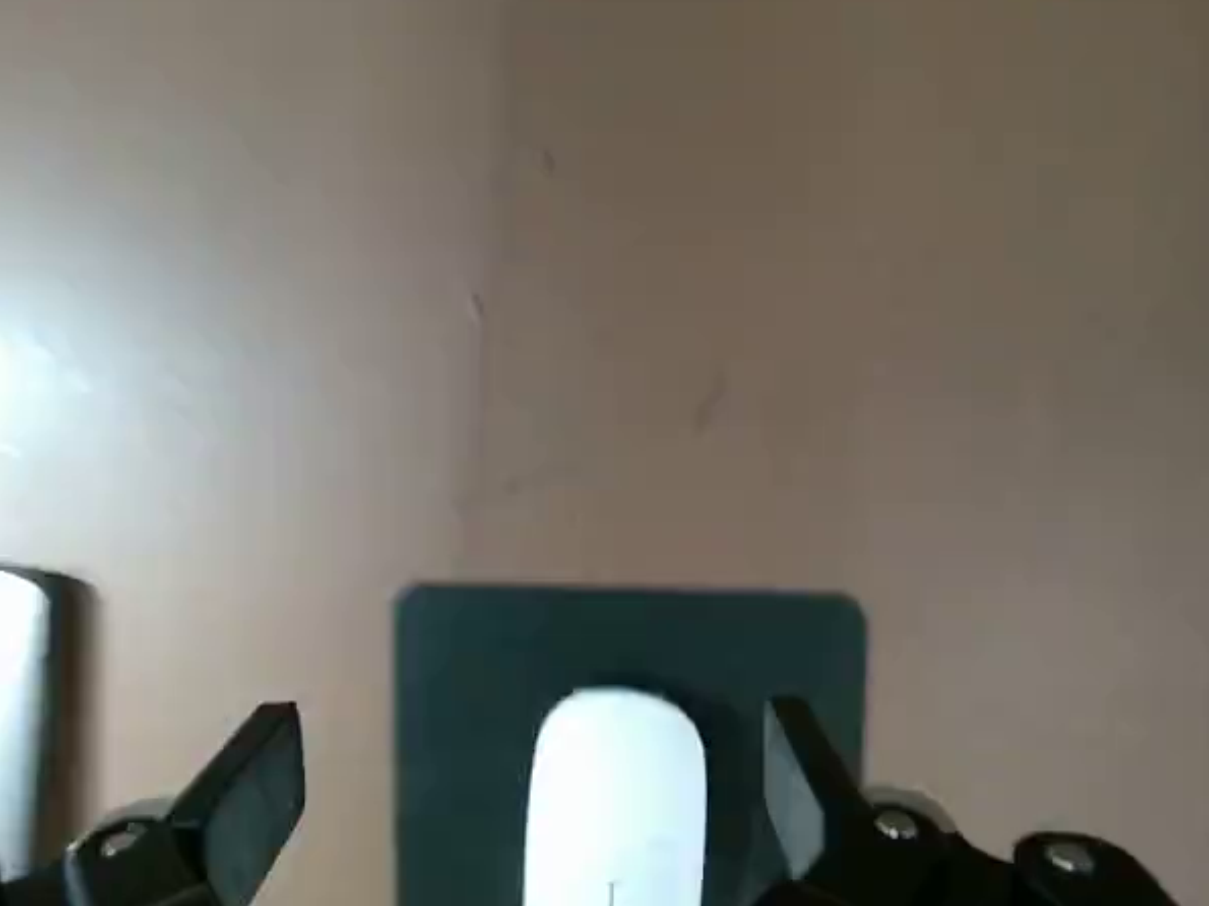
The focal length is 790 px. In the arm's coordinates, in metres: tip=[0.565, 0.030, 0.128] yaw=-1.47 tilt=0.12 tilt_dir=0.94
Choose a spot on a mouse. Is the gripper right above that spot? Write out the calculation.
Mouse: pixel (616, 791)
Spot straight below the gripper: (593, 568)
Gap right in the picture ≈ 0.008 m
Gap up in the picture ≈ -0.071 m
Picture right, in the arm's axes = (cos(yaw), sin(yaw)) = (cos(-1.47), sin(-1.47)) = (0.101, -0.995)
Picture up, in the arm's axes = (-sin(yaw), cos(yaw)) = (0.995, 0.101)
Move = gap right · picture right + gap up · picture up = 0.008 · (0.101, -0.995) + (-0.071) · (0.995, 0.101) = (-0.070, -0.015) m
New position = tip + move = (0.565, 0.030) + (-0.070, -0.015) = (0.495, 0.015) m
Distance to move = √((-0.070)² + (-0.015)²) = 0.072 m
Lined up (within 0.02 m)? 0.072 ≥ 0.02, so no
